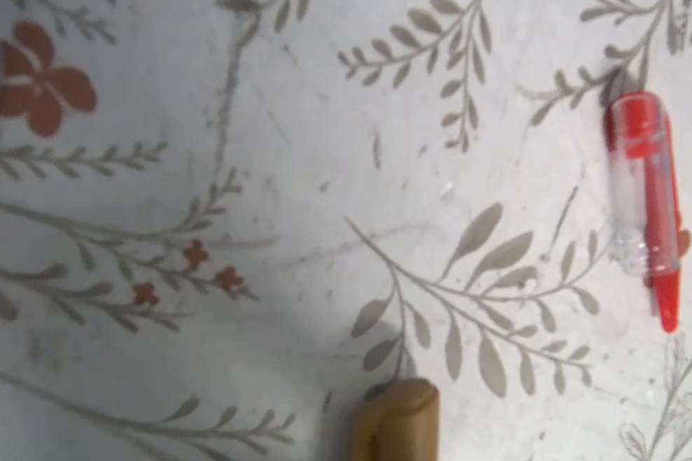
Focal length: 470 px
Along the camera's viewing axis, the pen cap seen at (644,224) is 11 cm out.
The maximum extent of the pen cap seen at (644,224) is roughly 4 cm.
